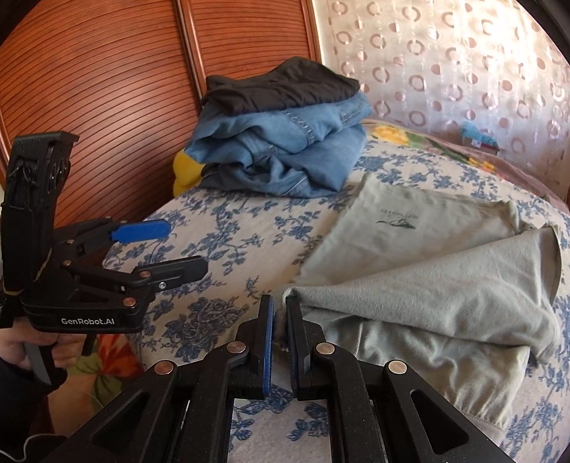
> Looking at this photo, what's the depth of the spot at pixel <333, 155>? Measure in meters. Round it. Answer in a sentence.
The spot at pixel <333, 155> has a depth from the camera of 0.29 m.
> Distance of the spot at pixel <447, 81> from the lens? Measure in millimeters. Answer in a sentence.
The camera sees the spot at pixel <447, 81> at a depth of 1200 mm.
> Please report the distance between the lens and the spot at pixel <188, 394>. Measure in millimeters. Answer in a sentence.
Along the camera's viewing axis, the spot at pixel <188, 394> is 59 mm out.
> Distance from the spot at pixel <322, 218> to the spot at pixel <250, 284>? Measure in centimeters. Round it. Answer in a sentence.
The spot at pixel <322, 218> lies at a distance from the spot at pixel <250, 284> of about 10 cm.
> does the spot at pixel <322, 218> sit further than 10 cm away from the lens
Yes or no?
yes
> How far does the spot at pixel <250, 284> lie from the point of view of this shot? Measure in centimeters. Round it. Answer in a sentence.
The distance between the lens and the spot at pixel <250, 284> is 19 cm.
